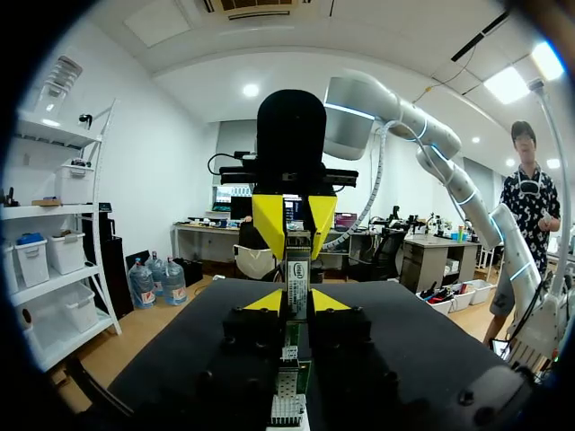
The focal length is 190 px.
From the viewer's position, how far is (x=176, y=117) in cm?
203.8

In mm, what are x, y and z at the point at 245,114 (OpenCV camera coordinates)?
(-851, -1770, 2755)

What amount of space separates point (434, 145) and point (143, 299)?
2.233m

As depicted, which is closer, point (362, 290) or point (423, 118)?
point (423, 118)

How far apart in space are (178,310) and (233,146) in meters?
2.758

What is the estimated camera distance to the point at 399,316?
1.285 ft

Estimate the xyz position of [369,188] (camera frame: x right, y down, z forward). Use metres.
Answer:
(1.252, -0.537, 3.031)

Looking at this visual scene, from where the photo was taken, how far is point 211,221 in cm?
256.7

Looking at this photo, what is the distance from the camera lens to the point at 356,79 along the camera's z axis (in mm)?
240

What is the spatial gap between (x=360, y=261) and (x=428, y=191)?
235.1cm

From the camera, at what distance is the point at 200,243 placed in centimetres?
305.6

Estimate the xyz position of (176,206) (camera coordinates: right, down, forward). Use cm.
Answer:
(-173.9, -18.3, 235.2)

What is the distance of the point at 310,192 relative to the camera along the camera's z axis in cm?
16.3

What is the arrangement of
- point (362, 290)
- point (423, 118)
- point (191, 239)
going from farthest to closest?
point (191, 239), point (362, 290), point (423, 118)

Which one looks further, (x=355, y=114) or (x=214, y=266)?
(x=214, y=266)

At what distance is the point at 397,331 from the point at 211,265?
310.2cm

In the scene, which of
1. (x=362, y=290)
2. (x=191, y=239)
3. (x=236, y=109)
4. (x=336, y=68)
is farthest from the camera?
(x=191, y=239)

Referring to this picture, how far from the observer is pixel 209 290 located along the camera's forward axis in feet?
1.719

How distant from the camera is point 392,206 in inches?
116.80

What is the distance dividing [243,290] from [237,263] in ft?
4.190

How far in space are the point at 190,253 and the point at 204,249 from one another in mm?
350

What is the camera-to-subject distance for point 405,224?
195.6 cm

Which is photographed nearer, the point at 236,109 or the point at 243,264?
the point at 243,264
